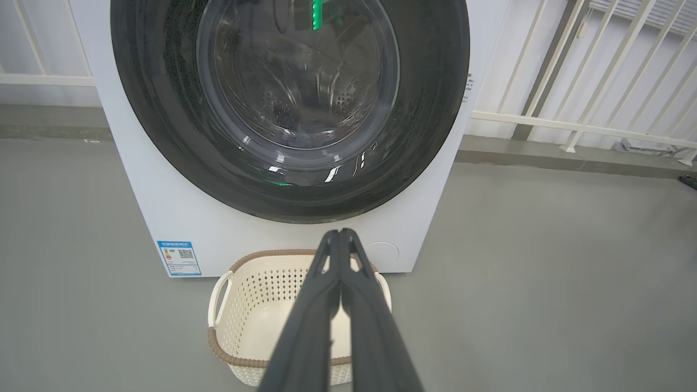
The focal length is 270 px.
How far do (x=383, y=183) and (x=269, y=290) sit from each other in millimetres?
325

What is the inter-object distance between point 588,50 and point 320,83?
1.49 metres

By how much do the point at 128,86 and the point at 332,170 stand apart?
0.30m

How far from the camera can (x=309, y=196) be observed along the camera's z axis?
45.4 centimetres

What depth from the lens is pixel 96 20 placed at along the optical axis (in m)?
0.31

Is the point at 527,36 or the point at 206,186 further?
the point at 527,36

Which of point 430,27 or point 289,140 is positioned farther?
point 289,140

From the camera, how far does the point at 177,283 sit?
579mm

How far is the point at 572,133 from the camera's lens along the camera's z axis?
139.7cm

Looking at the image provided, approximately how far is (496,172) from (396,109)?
1096 mm

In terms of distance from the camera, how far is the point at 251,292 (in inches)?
20.64

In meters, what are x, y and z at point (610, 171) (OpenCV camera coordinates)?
(1.429, -0.107, 1.372)

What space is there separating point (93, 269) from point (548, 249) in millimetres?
1233

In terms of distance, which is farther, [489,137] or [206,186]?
[489,137]

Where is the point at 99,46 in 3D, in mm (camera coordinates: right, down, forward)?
(-321, -187, 323)

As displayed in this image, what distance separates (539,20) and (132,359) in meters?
1.80

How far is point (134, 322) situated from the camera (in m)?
0.49

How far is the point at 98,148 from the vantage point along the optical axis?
102.5 cm

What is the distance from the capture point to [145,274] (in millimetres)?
587

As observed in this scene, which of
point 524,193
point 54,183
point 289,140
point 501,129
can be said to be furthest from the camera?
point 501,129

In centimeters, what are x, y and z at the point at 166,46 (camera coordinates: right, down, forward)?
(-22.8, -18.3, 32.4)

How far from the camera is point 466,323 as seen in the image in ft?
1.87

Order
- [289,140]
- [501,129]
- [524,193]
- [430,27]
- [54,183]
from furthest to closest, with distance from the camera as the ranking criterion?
[501,129] > [524,193] > [54,183] > [289,140] > [430,27]
